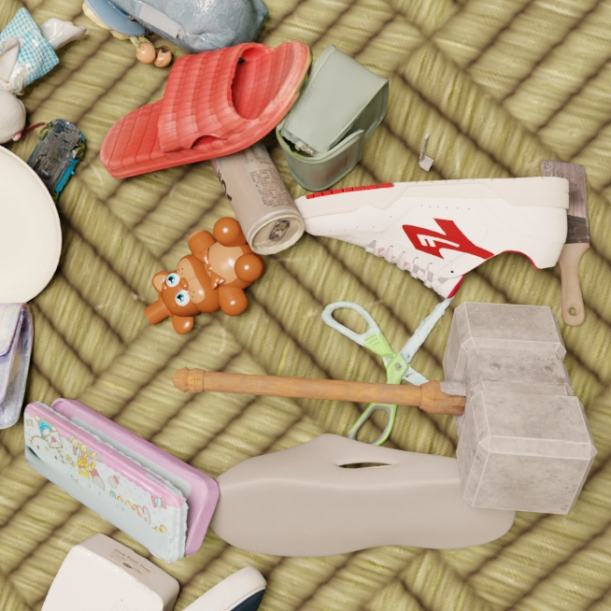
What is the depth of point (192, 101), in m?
0.749
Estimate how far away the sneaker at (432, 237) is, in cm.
76.8
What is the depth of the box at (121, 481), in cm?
78.6
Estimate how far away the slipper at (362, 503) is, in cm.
76.5
